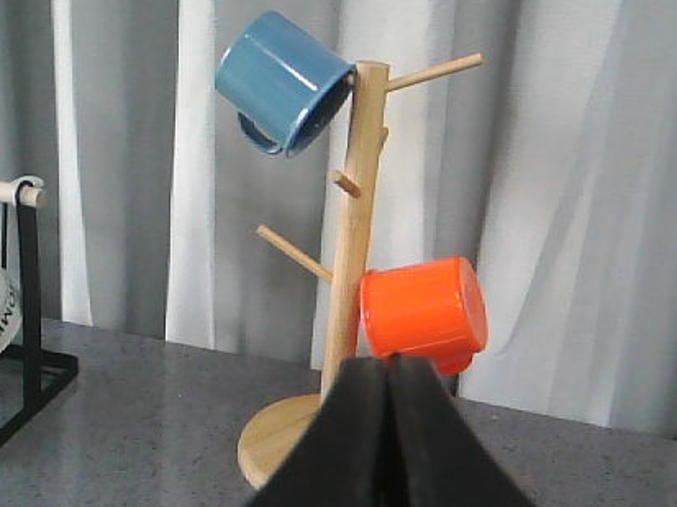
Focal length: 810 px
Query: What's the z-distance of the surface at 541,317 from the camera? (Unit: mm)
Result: approximately 652 millimetres
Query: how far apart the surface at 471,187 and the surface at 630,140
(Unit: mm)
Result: approximately 132 millimetres
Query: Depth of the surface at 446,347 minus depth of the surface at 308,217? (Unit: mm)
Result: approximately -186 millimetres
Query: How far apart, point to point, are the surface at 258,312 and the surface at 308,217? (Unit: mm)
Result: approximately 104 millimetres
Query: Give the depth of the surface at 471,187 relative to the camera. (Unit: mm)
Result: approximately 659 millimetres
